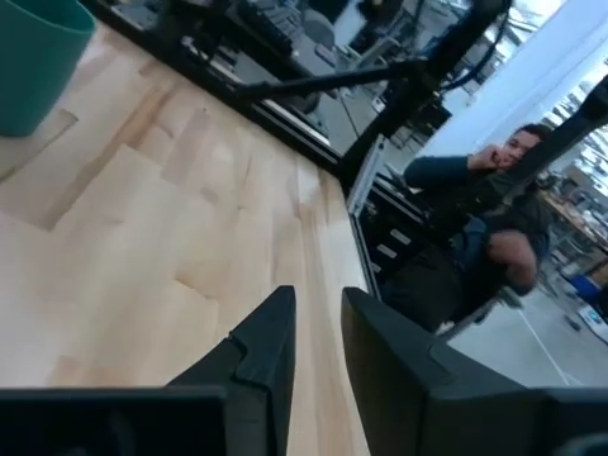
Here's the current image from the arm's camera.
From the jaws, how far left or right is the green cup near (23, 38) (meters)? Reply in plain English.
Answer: Lining my fingers up with the green cup near (23, 38) takes a sideways move of 0.175 m to the left.
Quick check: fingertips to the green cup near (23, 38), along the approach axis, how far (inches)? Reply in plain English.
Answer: The green cup near (23, 38) lies ahead of the gripper tips, along the gripper axis, by 7.4 in.
